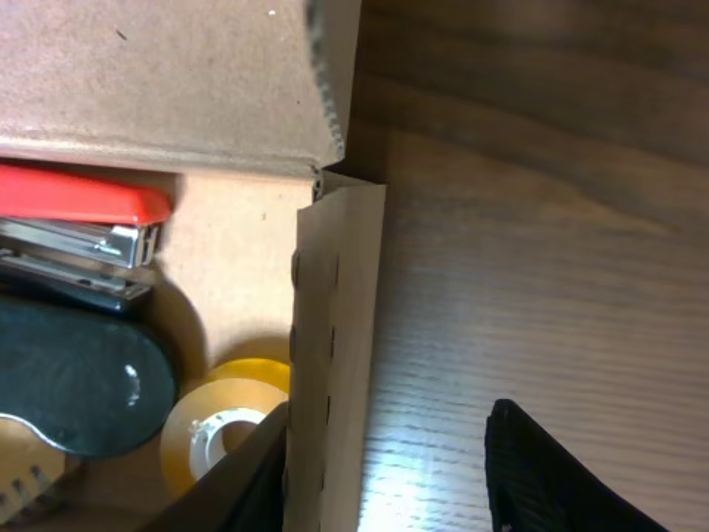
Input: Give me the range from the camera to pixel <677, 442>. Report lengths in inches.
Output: 6 in
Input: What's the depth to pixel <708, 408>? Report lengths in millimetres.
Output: 156 mm
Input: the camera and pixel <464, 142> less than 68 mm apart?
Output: No
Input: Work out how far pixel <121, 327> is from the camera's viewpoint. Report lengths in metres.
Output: 0.15 m
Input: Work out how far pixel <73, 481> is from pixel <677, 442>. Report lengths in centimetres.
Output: 22 cm
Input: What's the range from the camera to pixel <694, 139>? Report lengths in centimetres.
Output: 14 cm
